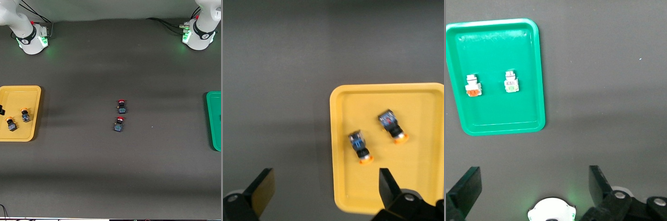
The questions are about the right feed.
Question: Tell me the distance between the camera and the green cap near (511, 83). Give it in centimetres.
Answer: about 54 cm

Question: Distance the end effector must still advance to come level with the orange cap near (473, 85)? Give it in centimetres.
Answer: about 39 cm

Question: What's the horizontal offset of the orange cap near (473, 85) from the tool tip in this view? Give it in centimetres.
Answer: 21 cm to the left

